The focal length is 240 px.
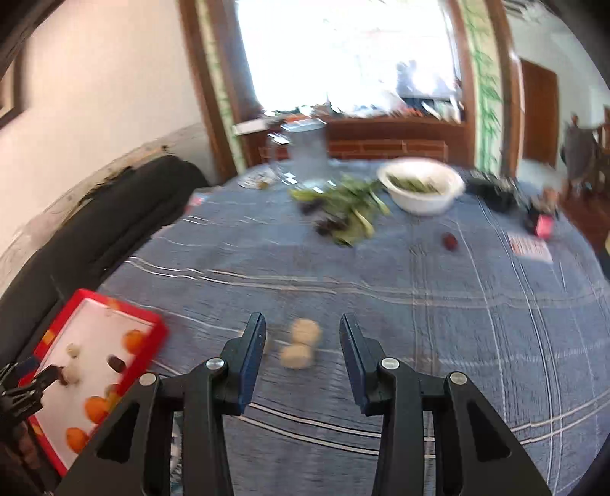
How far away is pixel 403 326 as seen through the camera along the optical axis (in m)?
0.205

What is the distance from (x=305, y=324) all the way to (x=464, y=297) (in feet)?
0.581

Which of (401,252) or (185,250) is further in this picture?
(185,250)

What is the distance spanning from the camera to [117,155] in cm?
93.7

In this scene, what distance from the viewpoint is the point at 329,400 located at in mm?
165

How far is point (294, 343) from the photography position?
0.195 meters

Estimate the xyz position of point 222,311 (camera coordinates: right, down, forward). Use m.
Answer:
(-0.094, 0.064, 0.264)

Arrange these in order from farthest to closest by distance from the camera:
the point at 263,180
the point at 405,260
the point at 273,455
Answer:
the point at 263,180 → the point at 405,260 → the point at 273,455

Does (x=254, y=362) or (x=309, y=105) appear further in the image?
(x=309, y=105)

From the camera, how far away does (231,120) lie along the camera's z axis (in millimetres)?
1292

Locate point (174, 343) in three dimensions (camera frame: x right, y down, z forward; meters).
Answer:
(-0.149, 0.100, 0.232)

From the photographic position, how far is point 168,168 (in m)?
1.077

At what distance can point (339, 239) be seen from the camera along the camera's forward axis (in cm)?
32.9

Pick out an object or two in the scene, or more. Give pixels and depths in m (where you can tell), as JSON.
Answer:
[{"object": "red date", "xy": [450, 241], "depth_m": 0.270}, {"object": "tray", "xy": [152, 316], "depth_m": 0.240}, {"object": "white bowl", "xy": [421, 183], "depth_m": 0.348}, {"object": "glass jug", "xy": [307, 152]}, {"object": "checked blue cloth", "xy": [419, 305], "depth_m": 0.220}]

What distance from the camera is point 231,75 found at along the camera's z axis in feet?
3.339

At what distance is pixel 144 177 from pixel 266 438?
4.169 ft

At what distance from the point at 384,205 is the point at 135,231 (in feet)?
3.531

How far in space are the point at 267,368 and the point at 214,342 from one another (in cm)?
7.0
